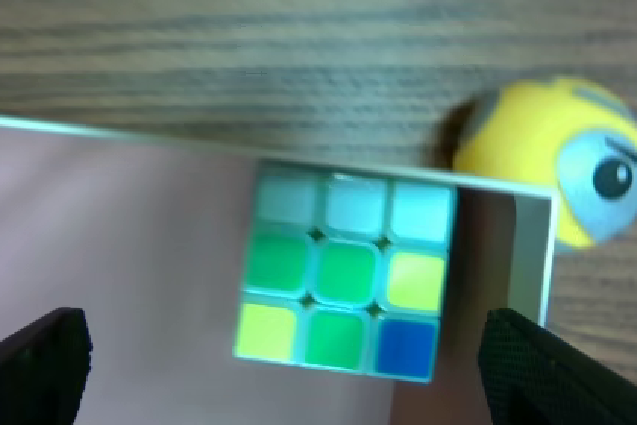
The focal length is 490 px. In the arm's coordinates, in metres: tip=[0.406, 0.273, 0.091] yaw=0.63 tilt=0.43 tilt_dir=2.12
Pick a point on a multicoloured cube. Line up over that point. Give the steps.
Multicoloured cube: at (343, 287)
Spot straight below the gripper: (270, 281)
Gap right in the image ≈ 0.021 m
Gap up in the image ≈ -0.002 m
Image right, in the arm's axes = (cos(yaw), sin(yaw)) = (cos(0.63), sin(0.63)) = (0.808, 0.589)
Image up, in the arm's axes = (-sin(yaw), cos(yaw)) = (-0.589, 0.808)
Move = gap right × image right + gap up × image up = 0.021 × (0.808, 0.589) + (-0.002) × (-0.589, 0.808) = (0.018, 0.011) m
New position = tip + move = (0.406, 0.273) + (0.018, 0.011) = (0.424, 0.284) m
Distance to move = √(0.018² + 0.011²) = 0.021 m
Lined up to begin with (within 0.02 m)? 0.021 ≥ 0.02, so no
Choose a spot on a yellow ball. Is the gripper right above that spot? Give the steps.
Yellow ball: at (551, 135)
Spot straight below the gripper: (270, 281)
Gap right in the image ≈ 0.081 m
Gap up in the image ≈ 0.041 m
Image right, in the arm's axes = (cos(yaw), sin(yaw)) = (cos(0.63), sin(0.63)) = (0.808, 0.589)
Image up, in the arm's axes = (-sin(yaw), cos(yaw)) = (-0.589, 0.808)
Move = gap right × image right + gap up × image up = 0.081 × (0.808, 0.589) + 0.041 × (-0.589, 0.808) = (0.041, 0.081) m
New position = tip + move = (0.406, 0.273) + (0.041, 0.081) = (0.447, 0.354) m
Distance to move = √(0.041² + 0.081²) = 0.091 m
Lined up (within 0.02 m)? 0.091 ≥ 0.02, so no
